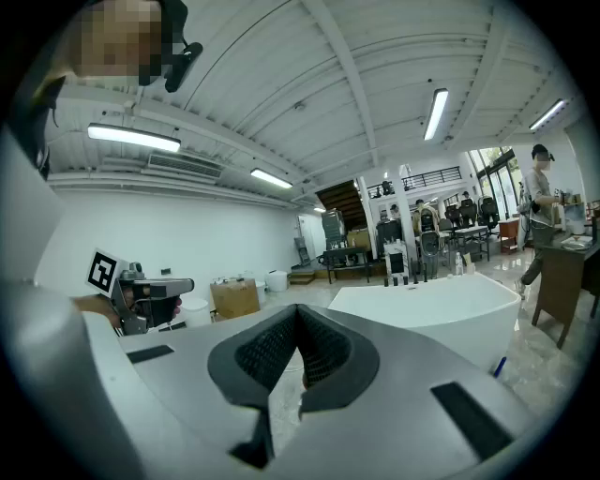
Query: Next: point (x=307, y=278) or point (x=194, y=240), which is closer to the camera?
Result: Point (x=194, y=240), I think.
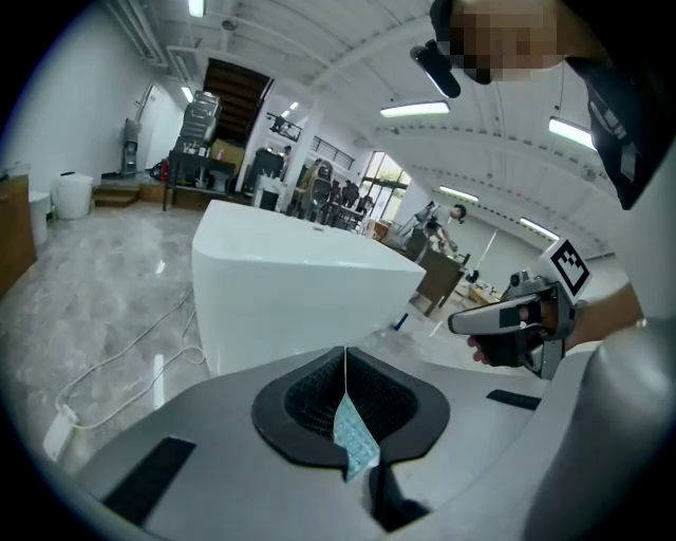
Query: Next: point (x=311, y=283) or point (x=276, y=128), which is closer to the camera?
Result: Point (x=311, y=283), I think.
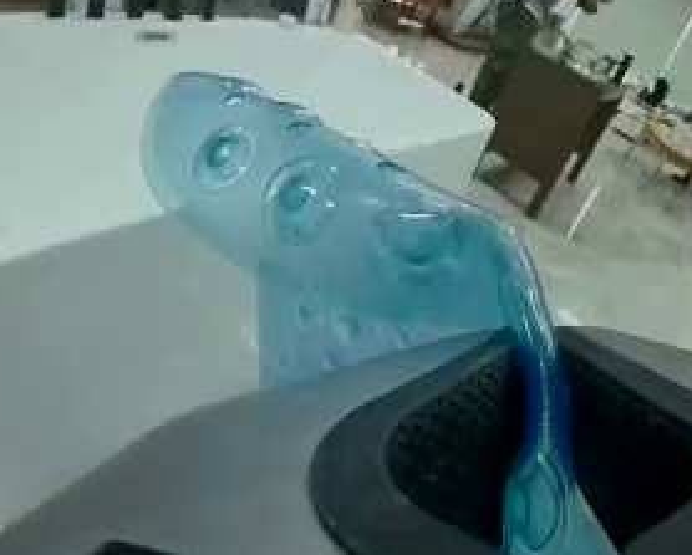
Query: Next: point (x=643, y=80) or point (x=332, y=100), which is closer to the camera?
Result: Point (x=332, y=100), I think.
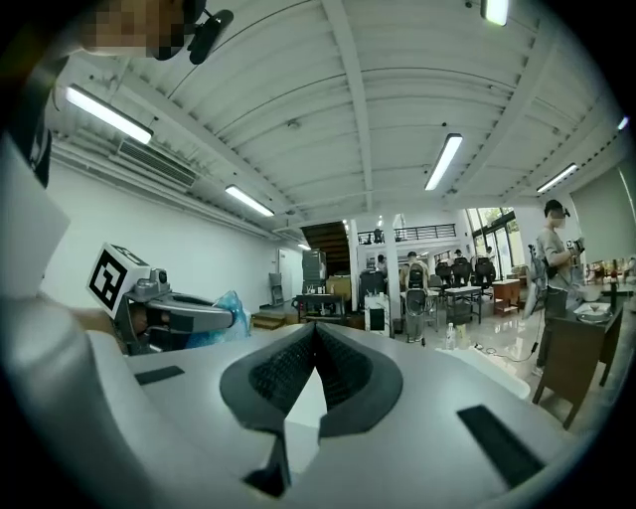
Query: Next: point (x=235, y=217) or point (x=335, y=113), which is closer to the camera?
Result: Point (x=335, y=113), I think.
